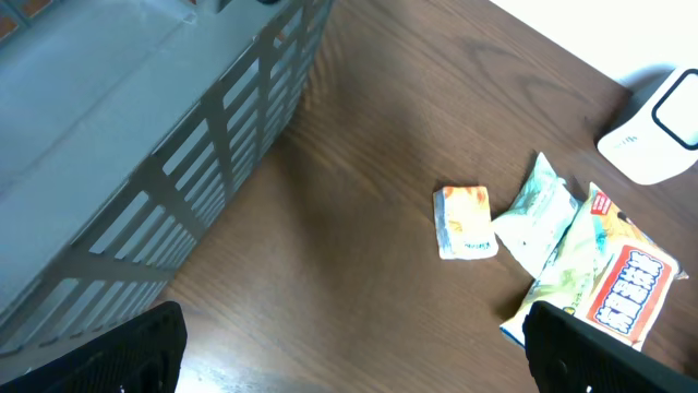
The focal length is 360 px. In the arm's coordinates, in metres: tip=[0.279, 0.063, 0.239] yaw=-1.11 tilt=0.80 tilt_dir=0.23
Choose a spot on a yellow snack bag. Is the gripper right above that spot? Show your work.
Yellow snack bag: pixel (609, 273)
Spot straight below the gripper: (285, 315)
Error right in the image ≈ 0.315 m
Error up in the image ≈ 0.043 m
Image right, in the arm's axes = (cos(yaw), sin(yaw)) = (cos(-1.11), sin(-1.11)) = (0.445, -0.896)
Image up, in the arm's axes = (-sin(yaw), cos(yaw)) = (0.896, 0.445)
Move = error right * image right + error up * image up = 0.315 * (0.445, -0.896) + 0.043 * (0.896, 0.445) = (0.179, -0.263) m
Target = tip + move = (0.279, 0.063) + (0.179, -0.263) = (0.458, -0.200) m
Distance to move = sqrt(0.179^2 + (-0.263)^2) = 0.318 m
Lined up (within 0.02 m)? 0.318 >= 0.02, so no
